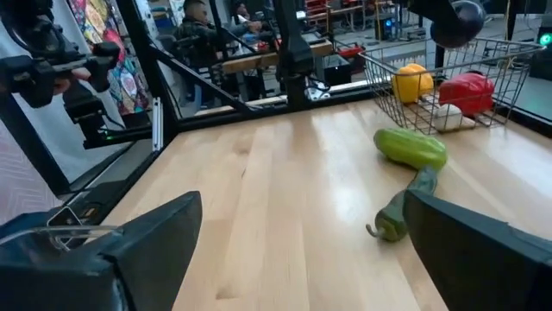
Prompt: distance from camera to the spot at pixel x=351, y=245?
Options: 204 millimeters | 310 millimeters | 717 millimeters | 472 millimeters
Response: 310 millimeters

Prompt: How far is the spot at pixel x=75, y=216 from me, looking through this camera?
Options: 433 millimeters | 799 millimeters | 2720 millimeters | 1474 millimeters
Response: 433 millimeters

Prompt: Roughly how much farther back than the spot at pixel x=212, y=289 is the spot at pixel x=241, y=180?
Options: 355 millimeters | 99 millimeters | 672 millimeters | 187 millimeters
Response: 187 millimeters

